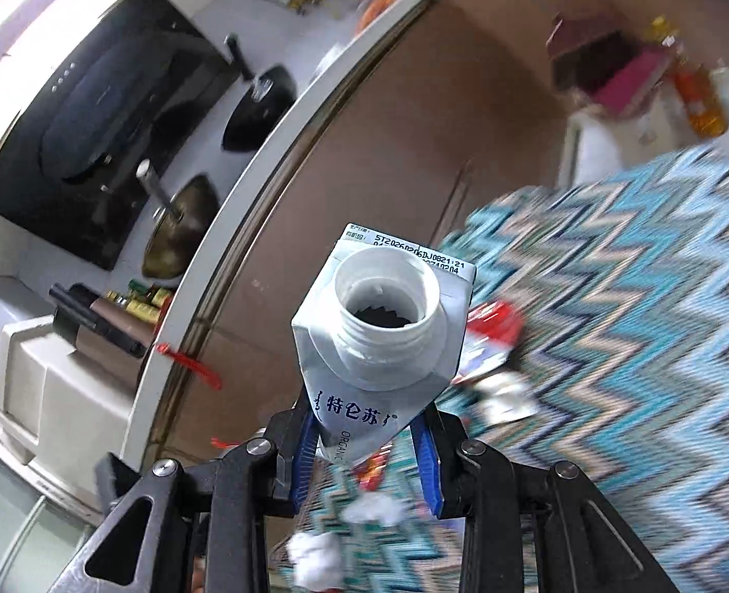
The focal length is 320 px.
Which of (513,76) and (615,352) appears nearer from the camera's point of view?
(615,352)

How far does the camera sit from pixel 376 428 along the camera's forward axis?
8.7cm

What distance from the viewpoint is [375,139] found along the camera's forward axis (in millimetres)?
598

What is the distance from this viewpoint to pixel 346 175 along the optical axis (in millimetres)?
579

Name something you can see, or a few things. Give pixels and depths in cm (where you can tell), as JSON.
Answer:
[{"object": "rug", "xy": [641, 341]}, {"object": "black hob", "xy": [84, 125]}, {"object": "white milk carton", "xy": [384, 335], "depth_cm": 6.7}]

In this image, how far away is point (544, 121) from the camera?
822 mm

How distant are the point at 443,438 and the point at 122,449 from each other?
25.24 inches

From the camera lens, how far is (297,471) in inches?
2.91

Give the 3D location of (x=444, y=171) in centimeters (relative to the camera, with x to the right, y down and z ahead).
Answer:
(17.9, -28.2, 66.3)

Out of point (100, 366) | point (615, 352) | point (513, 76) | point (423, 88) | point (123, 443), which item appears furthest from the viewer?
point (513, 76)

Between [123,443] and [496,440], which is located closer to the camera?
[496,440]

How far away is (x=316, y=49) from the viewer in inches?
43.54

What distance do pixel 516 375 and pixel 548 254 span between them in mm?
127

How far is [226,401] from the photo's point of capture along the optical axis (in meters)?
0.511

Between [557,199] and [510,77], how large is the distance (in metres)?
0.802

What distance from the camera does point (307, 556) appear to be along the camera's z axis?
0.962 feet

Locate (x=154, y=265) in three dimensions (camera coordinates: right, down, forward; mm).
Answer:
(-530, -81, 677)

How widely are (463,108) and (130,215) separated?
1113mm
